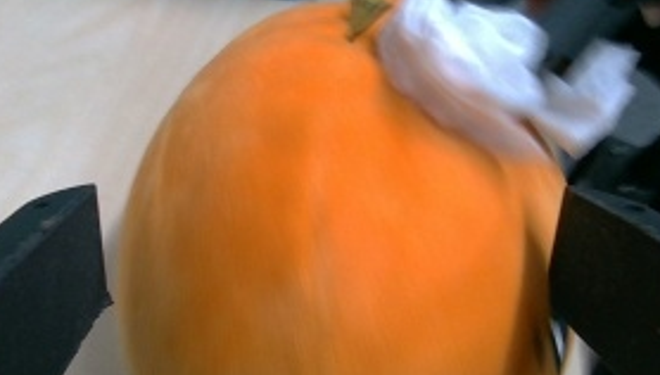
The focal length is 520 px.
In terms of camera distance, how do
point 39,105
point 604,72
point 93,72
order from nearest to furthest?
point 604,72 → point 39,105 → point 93,72

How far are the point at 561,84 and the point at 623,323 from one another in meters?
0.06

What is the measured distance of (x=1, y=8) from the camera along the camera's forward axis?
0.763 ft

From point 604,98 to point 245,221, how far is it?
0.09 metres

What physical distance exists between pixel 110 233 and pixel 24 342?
0.12 meters

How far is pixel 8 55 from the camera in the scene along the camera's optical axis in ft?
0.71

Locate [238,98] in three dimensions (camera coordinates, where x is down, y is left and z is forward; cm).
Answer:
(-1.9, 2.0, 11.0)

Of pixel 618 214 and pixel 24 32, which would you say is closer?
pixel 618 214

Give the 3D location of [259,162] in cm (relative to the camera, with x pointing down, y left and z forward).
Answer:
(-0.5, 1.4, 9.9)

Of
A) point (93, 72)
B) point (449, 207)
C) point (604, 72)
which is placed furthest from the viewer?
point (93, 72)

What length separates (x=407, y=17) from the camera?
106 millimetres

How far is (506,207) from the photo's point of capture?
4.06 inches

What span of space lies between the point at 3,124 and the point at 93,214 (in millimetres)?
140

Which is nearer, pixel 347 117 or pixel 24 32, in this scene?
pixel 347 117

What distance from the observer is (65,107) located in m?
0.21

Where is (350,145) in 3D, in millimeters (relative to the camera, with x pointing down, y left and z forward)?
(-8, -4, 100)

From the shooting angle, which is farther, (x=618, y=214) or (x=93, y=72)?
(x=93, y=72)

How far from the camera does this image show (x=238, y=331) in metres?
0.09

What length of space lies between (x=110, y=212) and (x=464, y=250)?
0.14m

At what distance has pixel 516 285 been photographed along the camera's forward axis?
4.01 inches

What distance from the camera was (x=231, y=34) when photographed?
26.9 cm

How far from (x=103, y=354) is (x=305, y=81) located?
0.11 meters

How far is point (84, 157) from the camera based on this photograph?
196mm
